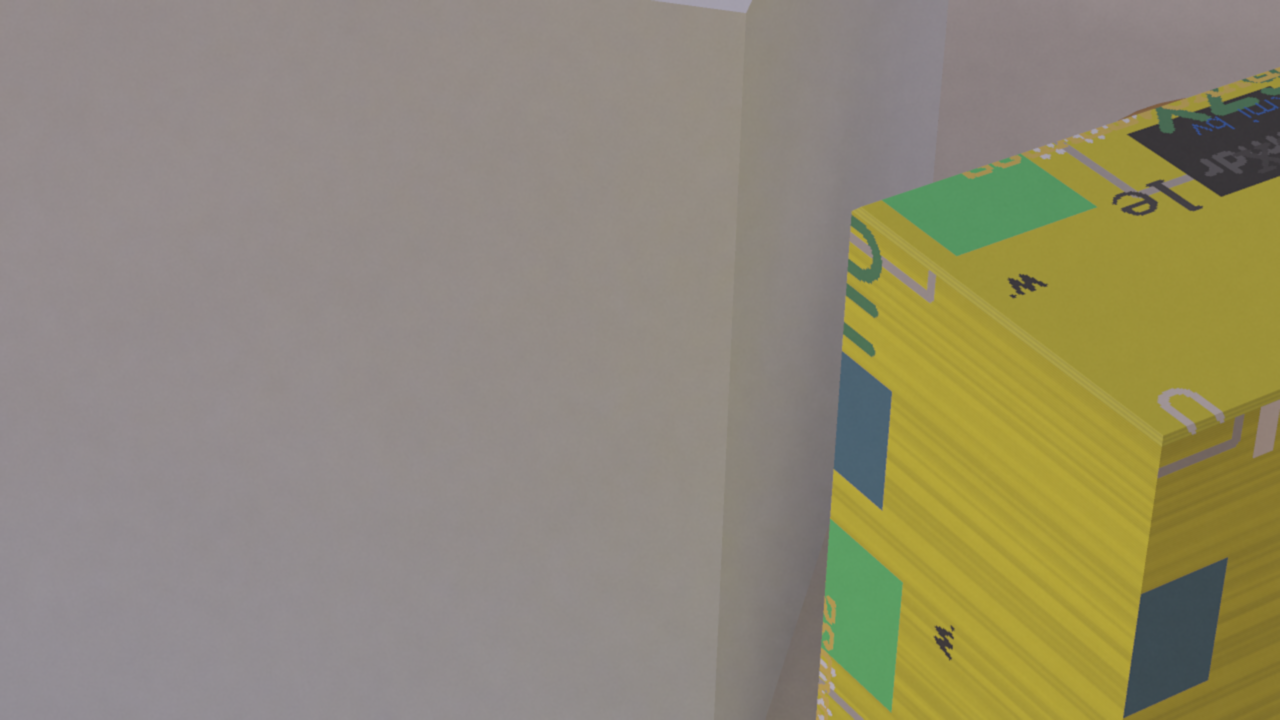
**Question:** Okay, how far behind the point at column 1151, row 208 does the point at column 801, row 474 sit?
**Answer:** 33.8 centimeters

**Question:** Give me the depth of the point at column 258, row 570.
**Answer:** 65.9 centimeters

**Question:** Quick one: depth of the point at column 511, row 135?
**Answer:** 58.3 centimeters

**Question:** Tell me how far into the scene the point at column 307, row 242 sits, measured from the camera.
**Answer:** 60.8 centimeters

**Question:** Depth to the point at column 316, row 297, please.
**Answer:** 61.5 centimeters

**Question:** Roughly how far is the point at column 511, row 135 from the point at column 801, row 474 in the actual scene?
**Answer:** 17.2 centimeters

